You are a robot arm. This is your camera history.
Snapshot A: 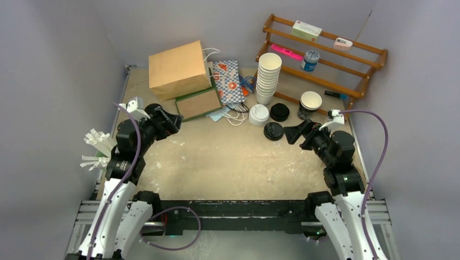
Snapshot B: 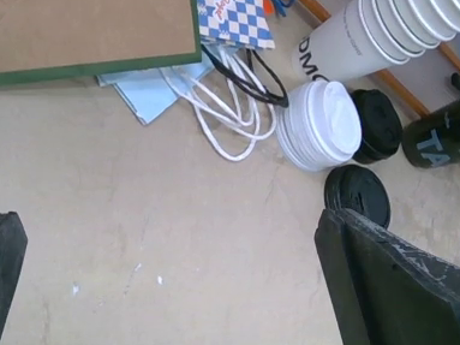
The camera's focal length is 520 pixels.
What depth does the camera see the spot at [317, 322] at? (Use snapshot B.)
About 51.5 centimetres.
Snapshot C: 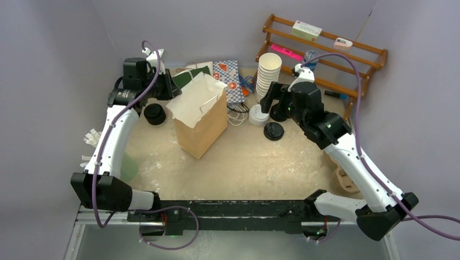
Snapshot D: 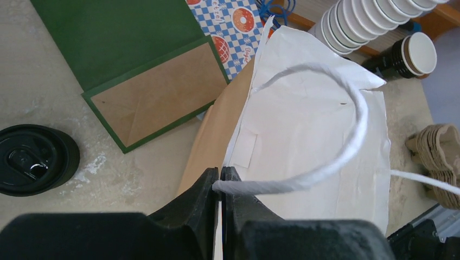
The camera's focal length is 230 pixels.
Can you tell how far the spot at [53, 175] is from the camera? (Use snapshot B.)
The camera is 37.9 centimetres from the spot at [53, 175].
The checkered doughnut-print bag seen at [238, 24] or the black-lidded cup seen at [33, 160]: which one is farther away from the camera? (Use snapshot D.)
the checkered doughnut-print bag
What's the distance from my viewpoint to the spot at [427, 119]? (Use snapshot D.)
About 66.9 centimetres from the camera.
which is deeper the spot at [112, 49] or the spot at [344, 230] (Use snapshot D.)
The spot at [112, 49] is more distant.
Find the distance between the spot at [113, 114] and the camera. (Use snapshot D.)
34.3 centimetres from the camera.
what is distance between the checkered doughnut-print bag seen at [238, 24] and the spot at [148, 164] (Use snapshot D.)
Just about 29.6 centimetres.
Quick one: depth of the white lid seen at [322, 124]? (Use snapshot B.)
The depth is 51.4 centimetres.
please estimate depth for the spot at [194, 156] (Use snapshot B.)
46.9 centimetres or so.
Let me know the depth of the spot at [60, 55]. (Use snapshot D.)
The camera is 35.4 centimetres from the spot at [60, 55].
